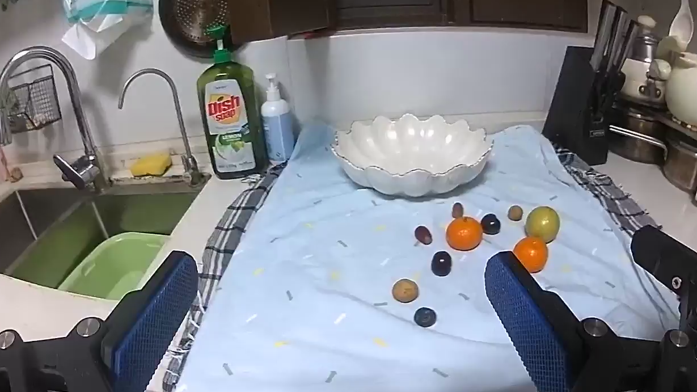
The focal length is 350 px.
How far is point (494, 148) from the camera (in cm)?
67.9
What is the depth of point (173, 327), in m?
0.085
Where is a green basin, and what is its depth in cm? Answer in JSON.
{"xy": [113, 269], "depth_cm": 66.1}
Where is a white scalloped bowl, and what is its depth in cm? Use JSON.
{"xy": [406, 156], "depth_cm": 69.1}
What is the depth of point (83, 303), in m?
0.339
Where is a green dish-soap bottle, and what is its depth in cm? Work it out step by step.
Location: (230, 113)
Edges: (199, 106), (256, 96)
Size in pixels = √((256 − 199)² + (106 − 96)²) = 58 px
Physical size ≈ 11.1 cm
Depth = focal length × physical size / size in pixels = 350 × 11.1 / 58 = 67.0 cm
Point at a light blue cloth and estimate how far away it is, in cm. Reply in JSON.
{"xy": [309, 369], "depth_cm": 27.1}
